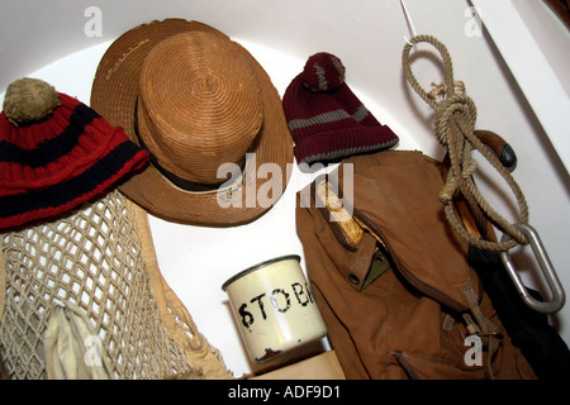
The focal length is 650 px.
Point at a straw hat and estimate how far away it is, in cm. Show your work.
Location: (195, 123)
Endpoints: (132, 29), (259, 214)
Span in the image = √((259 − 132)² + (214 − 29)²) = 224 px
Actual span ≈ 32.6 cm
Depth = focal length × actual span / span in the image = 650 × 32.6 / 224 = 94.6 cm
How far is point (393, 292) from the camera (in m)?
0.977
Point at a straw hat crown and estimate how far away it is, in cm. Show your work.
Location: (198, 105)
Endpoints: (190, 33), (207, 182)
Span in the image = √((207 − 190)² + (182 − 33)²) = 150 px
Actual span ≈ 20.8 cm
Depth = focal length × actual span / span in the image = 650 × 20.8 / 150 = 90.1 cm
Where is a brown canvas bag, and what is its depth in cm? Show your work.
Location: (398, 275)
Endpoints: (335, 171), (461, 376)
Span in the image = √((461 − 335)² + (376 − 171)²) = 241 px
Actual span ≈ 35.3 cm
Depth = focal length × actual span / span in the image = 650 × 35.3 / 241 = 95.2 cm
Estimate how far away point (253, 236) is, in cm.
108.3
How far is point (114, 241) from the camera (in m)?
0.947
